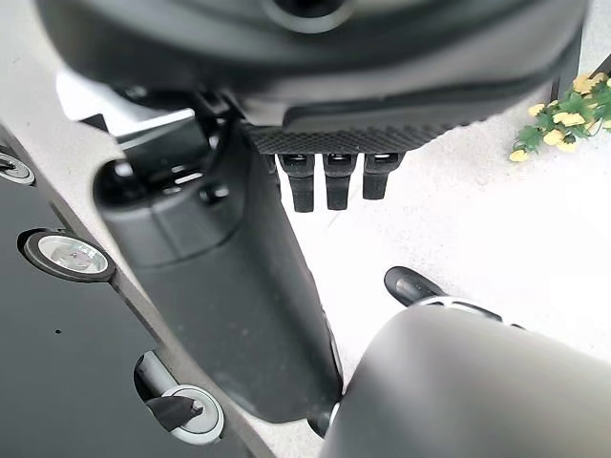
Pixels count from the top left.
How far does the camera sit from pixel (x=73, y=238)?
Around 77.6 centimetres.
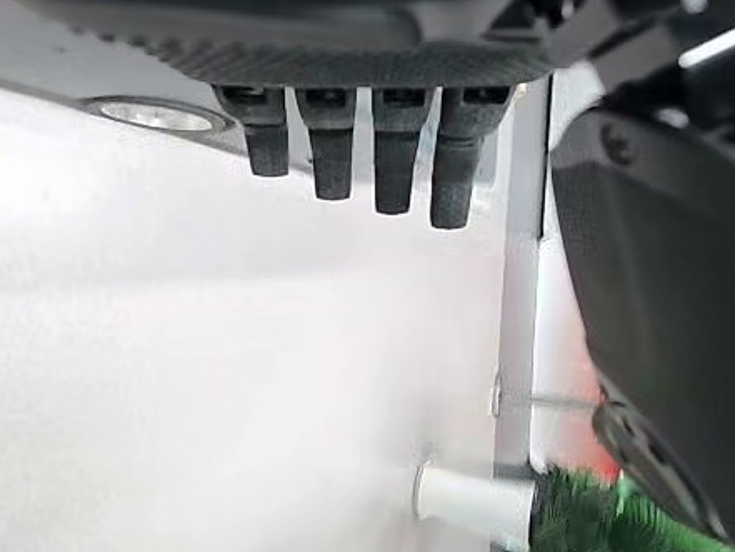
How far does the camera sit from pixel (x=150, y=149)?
Around 77.0 centimetres.
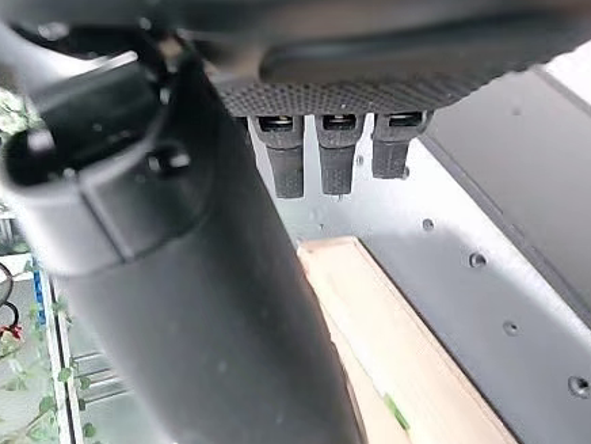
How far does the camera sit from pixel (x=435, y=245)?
Around 29.0 centimetres.
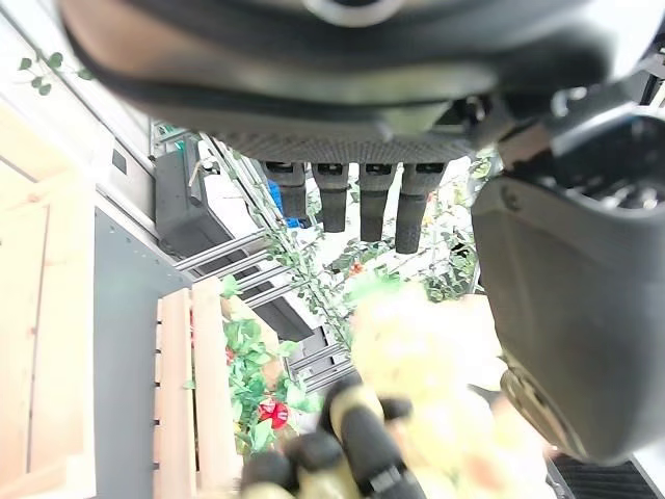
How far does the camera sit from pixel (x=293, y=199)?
Around 15.0 centimetres.
